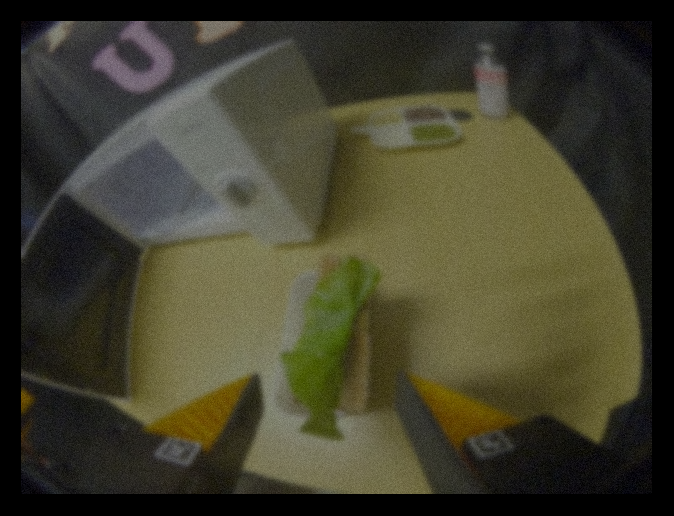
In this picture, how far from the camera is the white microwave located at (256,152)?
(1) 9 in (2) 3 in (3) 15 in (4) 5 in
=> 1
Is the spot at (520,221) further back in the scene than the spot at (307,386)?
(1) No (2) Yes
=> 2
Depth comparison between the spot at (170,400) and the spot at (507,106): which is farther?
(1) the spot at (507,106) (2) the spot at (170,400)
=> 1
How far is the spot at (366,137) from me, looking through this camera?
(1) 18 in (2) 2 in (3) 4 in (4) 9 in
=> 1
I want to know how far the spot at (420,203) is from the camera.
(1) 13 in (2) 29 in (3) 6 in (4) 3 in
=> 1
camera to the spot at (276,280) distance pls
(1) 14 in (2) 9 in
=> 1
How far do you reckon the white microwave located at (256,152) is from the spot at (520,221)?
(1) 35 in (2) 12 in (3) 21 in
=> 2
